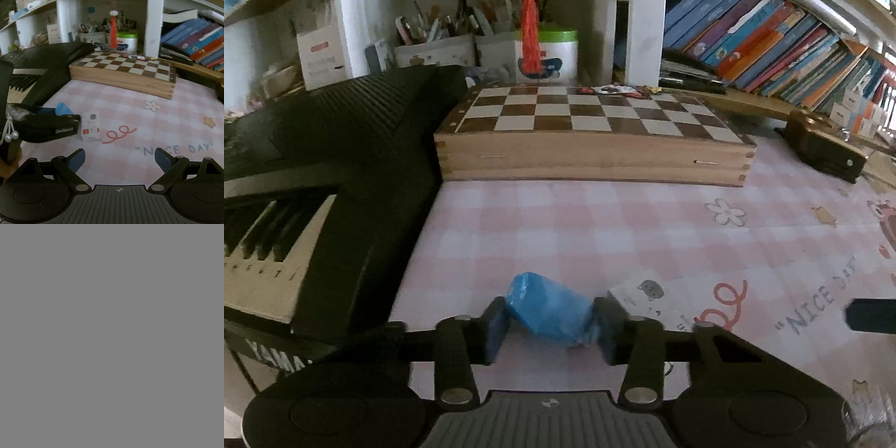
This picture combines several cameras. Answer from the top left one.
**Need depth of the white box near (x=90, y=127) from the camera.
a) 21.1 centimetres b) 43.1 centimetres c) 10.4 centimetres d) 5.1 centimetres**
a) 21.1 centimetres

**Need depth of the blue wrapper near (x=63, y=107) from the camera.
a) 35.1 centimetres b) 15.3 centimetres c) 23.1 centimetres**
c) 23.1 centimetres

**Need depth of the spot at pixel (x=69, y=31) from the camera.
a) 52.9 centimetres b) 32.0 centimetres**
a) 52.9 centimetres

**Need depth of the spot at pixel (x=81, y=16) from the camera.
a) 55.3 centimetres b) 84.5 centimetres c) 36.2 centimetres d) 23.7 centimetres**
a) 55.3 centimetres

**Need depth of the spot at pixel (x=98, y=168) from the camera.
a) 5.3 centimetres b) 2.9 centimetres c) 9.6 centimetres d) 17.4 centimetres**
d) 17.4 centimetres

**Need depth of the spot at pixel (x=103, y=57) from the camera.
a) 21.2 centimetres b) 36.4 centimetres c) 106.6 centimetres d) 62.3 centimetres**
b) 36.4 centimetres

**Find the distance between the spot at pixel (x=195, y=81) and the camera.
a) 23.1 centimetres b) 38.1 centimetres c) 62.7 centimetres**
b) 38.1 centimetres

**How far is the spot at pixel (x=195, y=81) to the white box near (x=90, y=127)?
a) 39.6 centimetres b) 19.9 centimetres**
a) 39.6 centimetres

